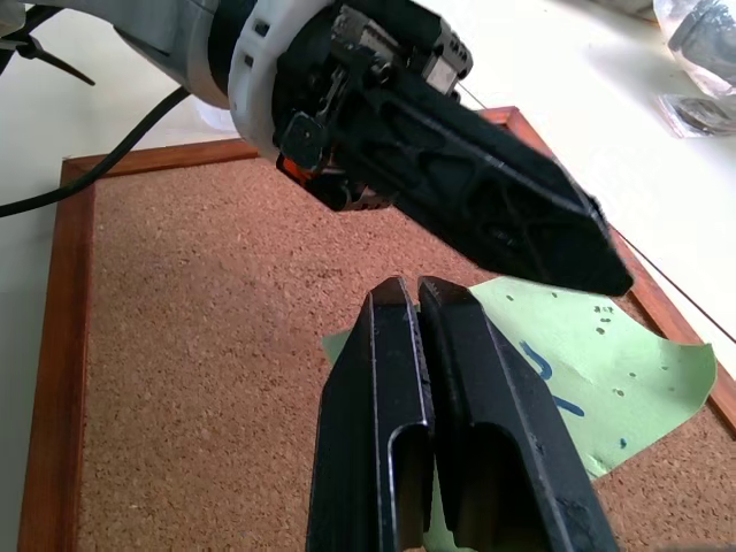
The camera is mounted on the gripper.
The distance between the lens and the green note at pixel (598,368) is 20.9 cm.
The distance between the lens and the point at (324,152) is 11.8 cm.
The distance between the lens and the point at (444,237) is 11.3 cm.
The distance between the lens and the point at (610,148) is 34.2 cm.
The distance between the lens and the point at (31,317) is 20.8 cm.
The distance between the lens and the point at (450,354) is 6.8 cm.
